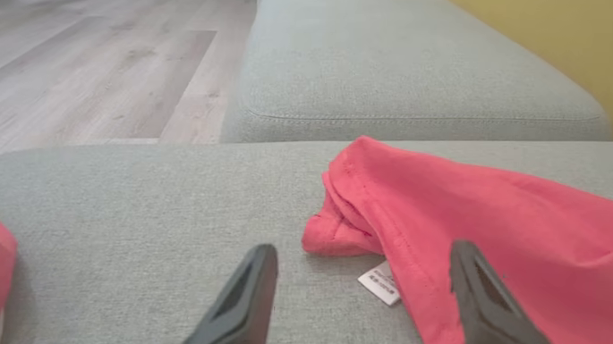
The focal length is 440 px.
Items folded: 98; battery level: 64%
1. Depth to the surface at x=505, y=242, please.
Estimated at 19.8 cm.
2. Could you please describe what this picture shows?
A red cloth with a small white tag lies on a grey-green upholstered surface between two dark gripper fingers, with a similar padded surface and a wood-look floor behind it.
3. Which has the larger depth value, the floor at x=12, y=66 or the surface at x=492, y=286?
The floor at x=12, y=66, by depth.
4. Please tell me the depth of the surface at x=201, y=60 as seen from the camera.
Close to 192.3 cm.
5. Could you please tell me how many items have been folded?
98 items
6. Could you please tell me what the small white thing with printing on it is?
A fabric label
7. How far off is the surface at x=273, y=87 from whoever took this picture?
The surface at x=273, y=87 sits about 62.0 cm away.
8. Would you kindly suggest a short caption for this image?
Gripper reaching toward a red cloth
